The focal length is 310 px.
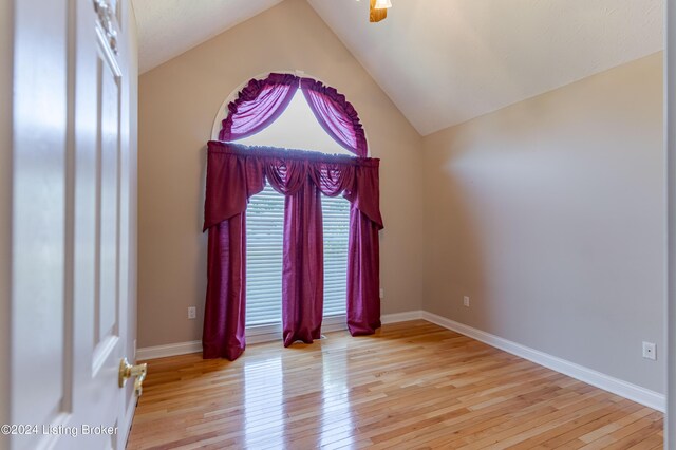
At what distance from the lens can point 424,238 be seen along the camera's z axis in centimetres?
444

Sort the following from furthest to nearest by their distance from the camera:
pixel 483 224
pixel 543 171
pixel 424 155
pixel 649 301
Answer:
pixel 424 155 > pixel 483 224 > pixel 543 171 > pixel 649 301

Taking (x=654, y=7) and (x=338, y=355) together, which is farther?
(x=338, y=355)

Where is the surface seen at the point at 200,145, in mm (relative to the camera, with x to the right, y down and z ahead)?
(-1426, -825, 3240)

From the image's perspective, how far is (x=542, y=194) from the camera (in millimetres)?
2996

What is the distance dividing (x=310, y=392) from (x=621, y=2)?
142 inches

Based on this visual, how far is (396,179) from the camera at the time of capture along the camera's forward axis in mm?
4266

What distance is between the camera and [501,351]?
3299mm

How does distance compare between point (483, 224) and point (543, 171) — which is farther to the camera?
point (483, 224)

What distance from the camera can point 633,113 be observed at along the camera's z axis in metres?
2.41

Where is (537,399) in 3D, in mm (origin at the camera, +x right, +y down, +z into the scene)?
(1520, 1335, 2391)

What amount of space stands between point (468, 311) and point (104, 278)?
380cm

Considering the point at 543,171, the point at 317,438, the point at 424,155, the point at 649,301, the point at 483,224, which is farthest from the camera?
the point at 424,155

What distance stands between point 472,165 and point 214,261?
3077 mm

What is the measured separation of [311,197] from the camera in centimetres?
360

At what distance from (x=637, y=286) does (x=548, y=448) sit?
1.43m

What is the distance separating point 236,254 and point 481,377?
254 cm

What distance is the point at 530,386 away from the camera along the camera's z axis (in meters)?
2.60

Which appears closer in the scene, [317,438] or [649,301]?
[317,438]

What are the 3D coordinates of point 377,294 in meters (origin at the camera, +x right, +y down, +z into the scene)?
(0.50, 0.87, 3.93)

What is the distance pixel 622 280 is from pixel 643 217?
1.68 ft

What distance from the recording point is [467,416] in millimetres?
2170

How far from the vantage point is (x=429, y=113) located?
4.04 m
